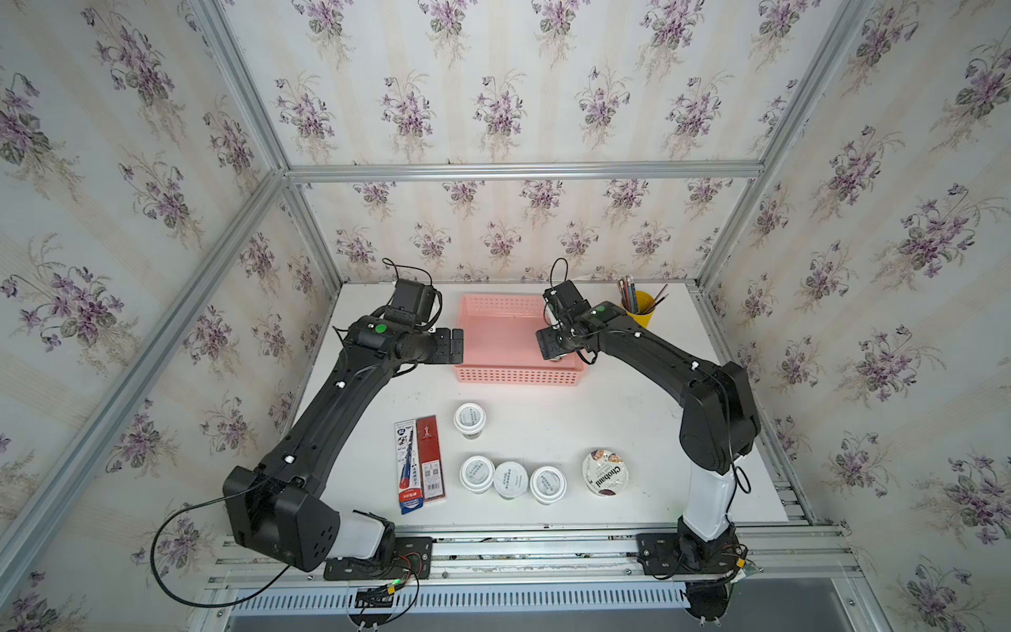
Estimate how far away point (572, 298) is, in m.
0.722
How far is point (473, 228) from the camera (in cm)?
112.6
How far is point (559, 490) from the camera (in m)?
0.757
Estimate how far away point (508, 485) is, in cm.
77.6
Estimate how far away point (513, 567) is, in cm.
73.8
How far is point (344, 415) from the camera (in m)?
0.461
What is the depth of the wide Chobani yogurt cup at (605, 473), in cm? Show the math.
Actual size ~ 10.3 cm
Edge pixels: (581, 473), (629, 473)
Apparent size = 629 - 581 = 48 px
Focal length ~ 380 px
Distance from the camera = focal length * actual size / apparent size = 380 * 10.3 / 48 = 81.5 cm
